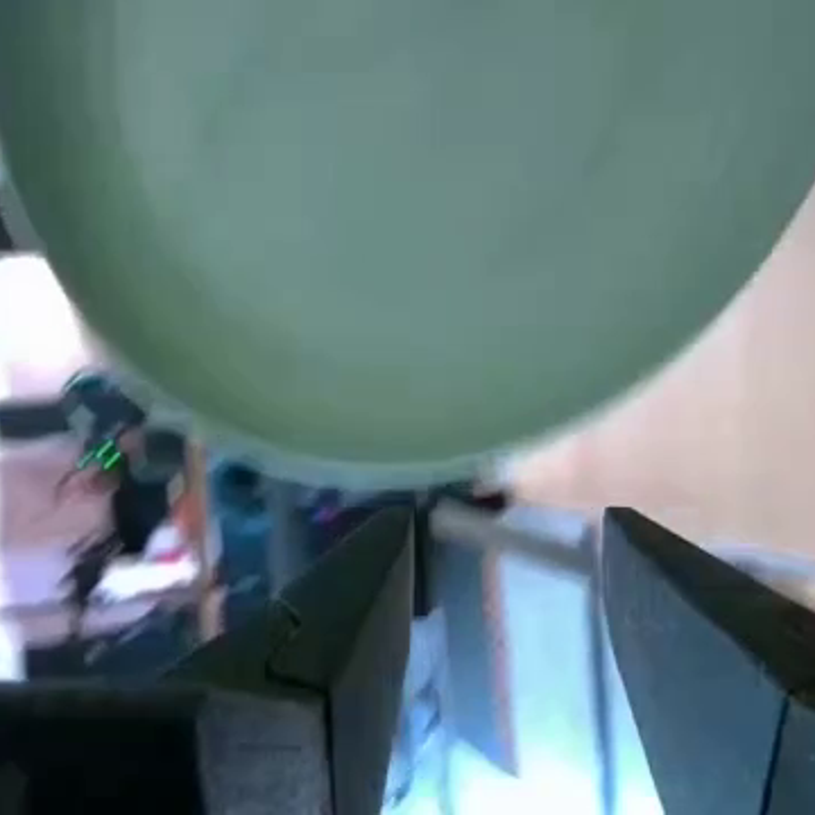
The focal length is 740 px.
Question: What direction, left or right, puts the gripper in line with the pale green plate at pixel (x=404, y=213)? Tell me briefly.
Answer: Looks like left.

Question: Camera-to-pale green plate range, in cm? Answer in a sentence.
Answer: The camera is 17.4 centimeters from the pale green plate.

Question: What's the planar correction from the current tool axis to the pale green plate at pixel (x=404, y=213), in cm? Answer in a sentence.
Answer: In gripper coordinates, pointing the fingers straight at the pale green plate at pixel (x=404, y=213) calls for a shift of 2.2 centimeters left and 4.1 centimeters up.

